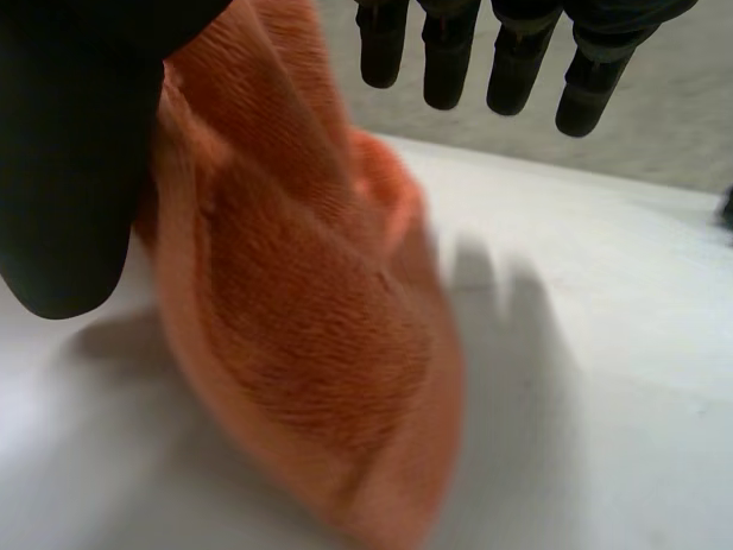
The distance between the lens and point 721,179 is 0.61 meters.
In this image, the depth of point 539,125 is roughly 0.61 meters.
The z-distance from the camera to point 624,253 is 0.43 meters.
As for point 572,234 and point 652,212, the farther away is point 652,212.
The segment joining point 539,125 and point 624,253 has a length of 0.25 meters.
